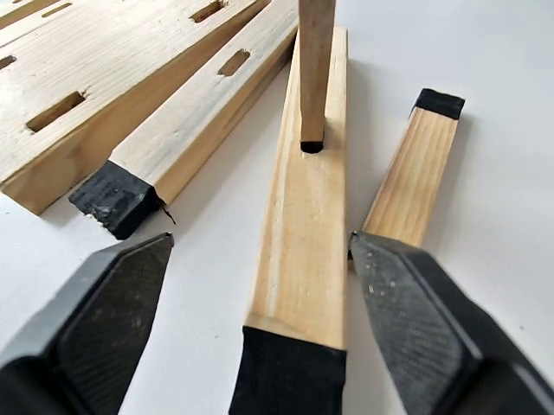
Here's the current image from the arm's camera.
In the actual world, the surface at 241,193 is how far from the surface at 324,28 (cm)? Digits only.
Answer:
8.4
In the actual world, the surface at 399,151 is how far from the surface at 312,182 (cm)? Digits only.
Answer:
5.6
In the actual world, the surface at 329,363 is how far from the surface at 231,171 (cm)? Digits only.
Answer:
11.1
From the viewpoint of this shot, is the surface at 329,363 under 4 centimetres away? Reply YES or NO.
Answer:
NO
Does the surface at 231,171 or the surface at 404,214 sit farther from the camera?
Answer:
surface at 231,171
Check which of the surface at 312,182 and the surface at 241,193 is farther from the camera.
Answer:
surface at 241,193
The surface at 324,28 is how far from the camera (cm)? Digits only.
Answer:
8.5
